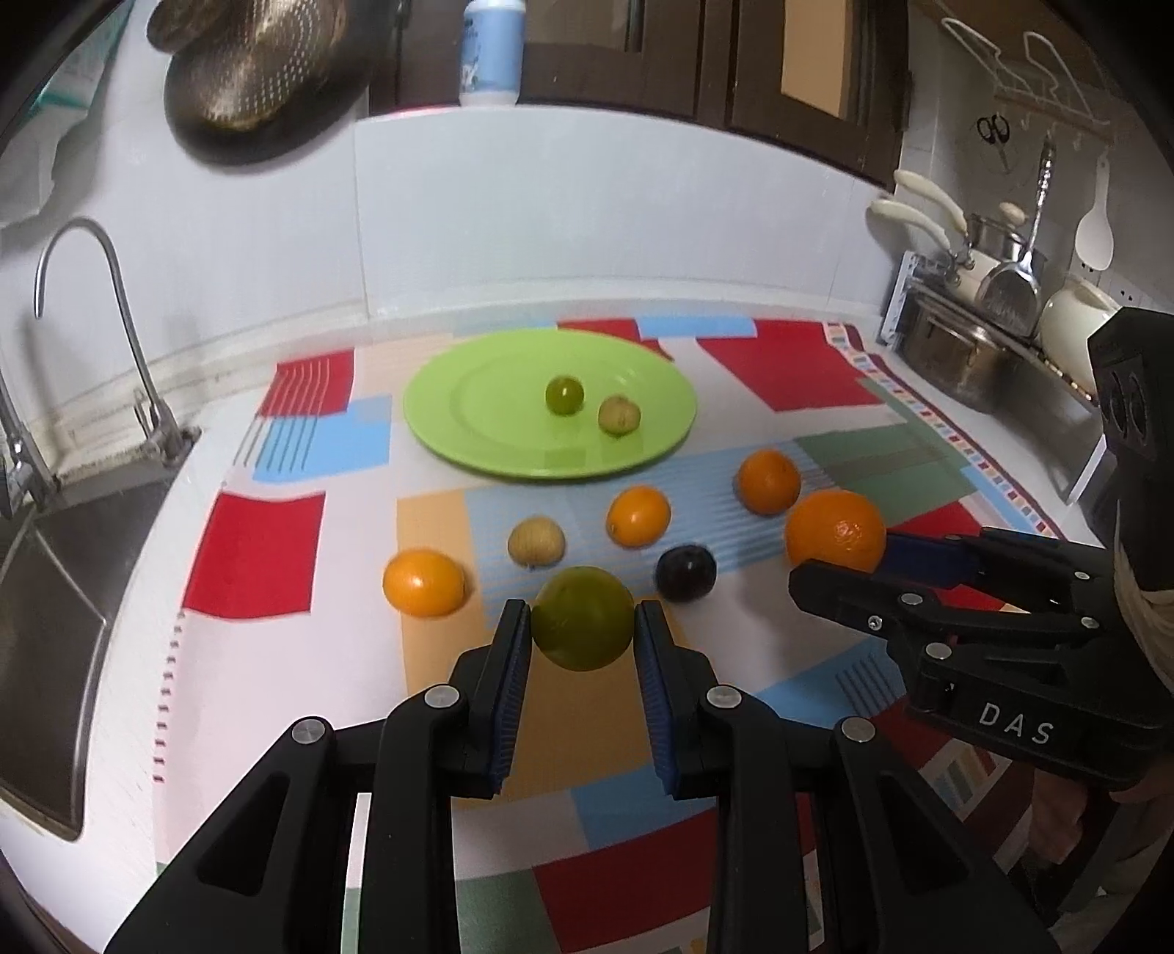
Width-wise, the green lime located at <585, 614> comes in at 2.7 cm.
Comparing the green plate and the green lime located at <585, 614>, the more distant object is the green plate.
